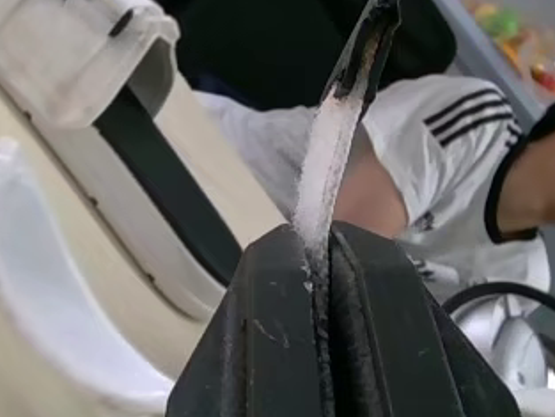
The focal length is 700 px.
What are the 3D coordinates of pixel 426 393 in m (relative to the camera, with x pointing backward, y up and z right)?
(-0.065, -0.017, 0.014)

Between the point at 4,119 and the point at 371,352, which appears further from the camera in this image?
the point at 4,119

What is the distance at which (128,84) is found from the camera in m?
0.392

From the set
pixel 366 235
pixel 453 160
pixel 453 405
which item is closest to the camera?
pixel 453 405

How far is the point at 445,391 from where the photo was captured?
6.5 centimetres

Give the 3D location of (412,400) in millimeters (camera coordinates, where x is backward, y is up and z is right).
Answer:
(-64, -17, 12)

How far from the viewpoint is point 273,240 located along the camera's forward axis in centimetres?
8.9

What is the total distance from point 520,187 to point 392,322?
0.964m

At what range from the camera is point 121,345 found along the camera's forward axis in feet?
0.595

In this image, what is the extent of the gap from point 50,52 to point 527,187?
0.804m

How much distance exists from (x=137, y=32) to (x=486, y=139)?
742 mm

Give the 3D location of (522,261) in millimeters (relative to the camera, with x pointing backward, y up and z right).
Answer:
(-1002, -75, 345)

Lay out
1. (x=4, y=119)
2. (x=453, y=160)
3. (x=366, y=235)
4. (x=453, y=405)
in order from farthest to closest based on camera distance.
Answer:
1. (x=453, y=160)
2. (x=4, y=119)
3. (x=366, y=235)
4. (x=453, y=405)

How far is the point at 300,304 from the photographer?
0.074 meters

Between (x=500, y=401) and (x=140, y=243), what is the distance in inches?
10.50

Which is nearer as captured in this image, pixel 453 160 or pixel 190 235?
pixel 190 235

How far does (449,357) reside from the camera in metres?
0.070

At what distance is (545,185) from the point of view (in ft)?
3.170

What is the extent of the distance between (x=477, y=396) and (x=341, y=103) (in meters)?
0.042

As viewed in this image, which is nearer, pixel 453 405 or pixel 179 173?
pixel 453 405

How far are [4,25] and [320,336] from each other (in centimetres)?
27.9

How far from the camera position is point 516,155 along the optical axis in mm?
983

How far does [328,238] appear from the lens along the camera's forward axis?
0.292 ft
